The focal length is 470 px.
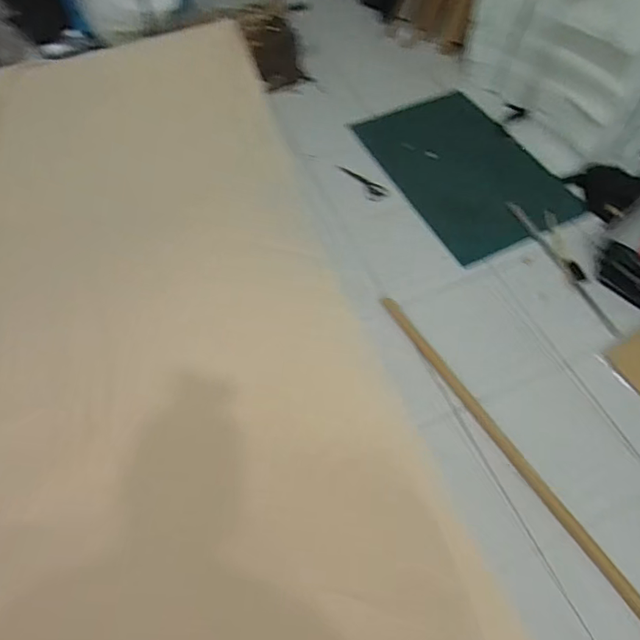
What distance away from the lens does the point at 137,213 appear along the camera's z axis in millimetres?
1668

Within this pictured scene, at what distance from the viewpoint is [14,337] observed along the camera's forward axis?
1.379m

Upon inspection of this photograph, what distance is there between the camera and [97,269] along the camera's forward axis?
5.132 ft

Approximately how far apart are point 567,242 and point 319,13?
1459 millimetres

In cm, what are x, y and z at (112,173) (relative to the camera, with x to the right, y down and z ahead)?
(-76.8, -54.2, 172.9)

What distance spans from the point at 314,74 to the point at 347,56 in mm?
168

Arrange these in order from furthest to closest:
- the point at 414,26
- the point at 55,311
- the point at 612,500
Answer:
the point at 414,26, the point at 55,311, the point at 612,500

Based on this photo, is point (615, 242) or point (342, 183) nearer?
point (615, 242)

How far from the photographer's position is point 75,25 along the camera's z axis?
88.71 inches

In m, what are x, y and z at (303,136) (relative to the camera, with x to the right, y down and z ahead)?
(-0.067, -0.759, 1.930)

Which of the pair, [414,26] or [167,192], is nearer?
[167,192]

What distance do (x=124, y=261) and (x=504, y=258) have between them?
1.299 m

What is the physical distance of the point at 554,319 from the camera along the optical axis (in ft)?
4.827

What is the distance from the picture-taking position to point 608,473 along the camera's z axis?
132.5 centimetres

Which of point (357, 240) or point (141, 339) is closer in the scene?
point (141, 339)

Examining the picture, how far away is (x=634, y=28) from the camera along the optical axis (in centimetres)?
146.1

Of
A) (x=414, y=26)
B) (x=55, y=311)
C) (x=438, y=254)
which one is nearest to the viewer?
(x=55, y=311)

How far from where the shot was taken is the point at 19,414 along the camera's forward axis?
1.314 metres

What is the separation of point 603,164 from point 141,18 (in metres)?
2.164

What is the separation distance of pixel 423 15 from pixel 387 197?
1147 millimetres

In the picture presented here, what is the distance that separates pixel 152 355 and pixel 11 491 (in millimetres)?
504

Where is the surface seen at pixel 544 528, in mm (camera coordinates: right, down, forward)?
(592, 550, 1236)

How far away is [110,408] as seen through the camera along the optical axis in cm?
138.2
